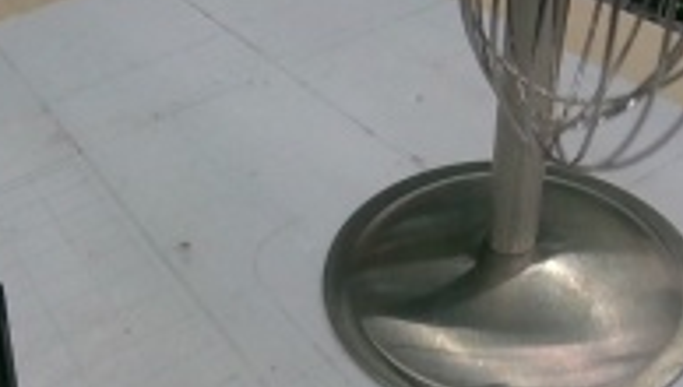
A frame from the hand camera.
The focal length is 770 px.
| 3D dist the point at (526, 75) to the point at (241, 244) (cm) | 14 |
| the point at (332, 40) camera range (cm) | 47 |
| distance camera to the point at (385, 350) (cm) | 28 |
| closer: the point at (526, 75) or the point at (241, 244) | point at (526, 75) |
